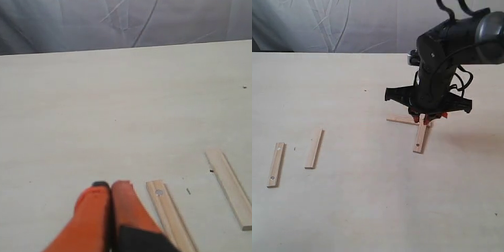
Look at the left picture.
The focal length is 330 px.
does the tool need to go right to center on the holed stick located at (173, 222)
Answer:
Yes.
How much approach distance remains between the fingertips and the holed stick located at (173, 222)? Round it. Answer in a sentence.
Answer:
The forward distance from the fingertips along the tool axis to the holed stick located at (173, 222) is 16 centimeters.
